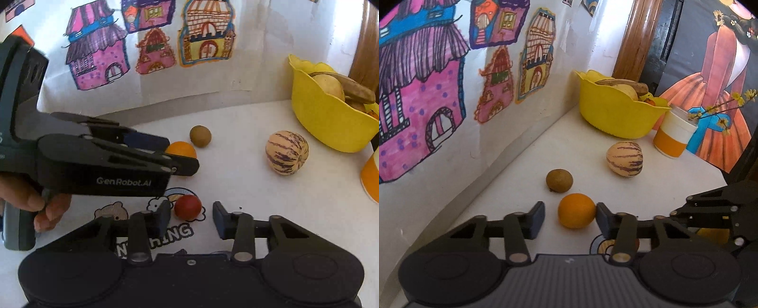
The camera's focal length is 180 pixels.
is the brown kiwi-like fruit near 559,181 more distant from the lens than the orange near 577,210 Yes
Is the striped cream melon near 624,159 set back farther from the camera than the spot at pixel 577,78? No
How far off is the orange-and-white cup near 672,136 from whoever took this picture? Approx. 0.324 metres
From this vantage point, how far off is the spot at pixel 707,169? Approx. 0.375 metres
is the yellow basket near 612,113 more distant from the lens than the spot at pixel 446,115 Yes
